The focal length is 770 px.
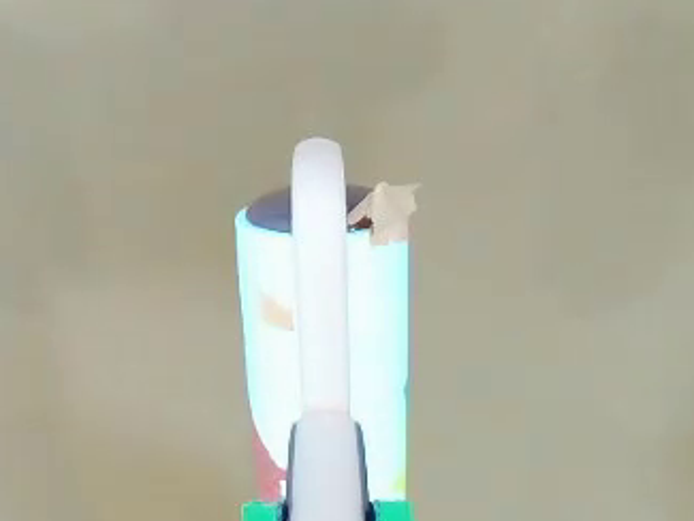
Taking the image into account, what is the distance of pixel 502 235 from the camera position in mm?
379

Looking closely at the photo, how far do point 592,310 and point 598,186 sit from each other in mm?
64

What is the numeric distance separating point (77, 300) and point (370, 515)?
0.843 ft

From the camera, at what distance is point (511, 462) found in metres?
0.394

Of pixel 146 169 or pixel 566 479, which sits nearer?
pixel 146 169

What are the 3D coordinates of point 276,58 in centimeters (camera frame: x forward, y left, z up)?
(35.5, 3.2, 9.5)

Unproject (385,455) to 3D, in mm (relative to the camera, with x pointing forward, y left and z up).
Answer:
(188, -10, -48)

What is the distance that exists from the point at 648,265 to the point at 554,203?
0.064m

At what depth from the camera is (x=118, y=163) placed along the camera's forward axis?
1.153ft

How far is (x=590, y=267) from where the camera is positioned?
1.270 ft

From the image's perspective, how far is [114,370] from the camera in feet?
1.187

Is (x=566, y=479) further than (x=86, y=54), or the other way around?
(x=566, y=479)

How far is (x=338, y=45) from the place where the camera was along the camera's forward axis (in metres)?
0.358

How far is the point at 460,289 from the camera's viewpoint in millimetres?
379

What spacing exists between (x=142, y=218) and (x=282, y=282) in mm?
201

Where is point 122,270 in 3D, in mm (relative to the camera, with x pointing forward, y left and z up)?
(357, 106, -3)

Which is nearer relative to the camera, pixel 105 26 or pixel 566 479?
pixel 105 26

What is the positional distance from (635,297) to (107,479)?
0.950 feet

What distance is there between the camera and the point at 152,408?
36.6 centimetres

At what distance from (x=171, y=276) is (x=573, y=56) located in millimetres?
226

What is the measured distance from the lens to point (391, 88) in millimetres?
364
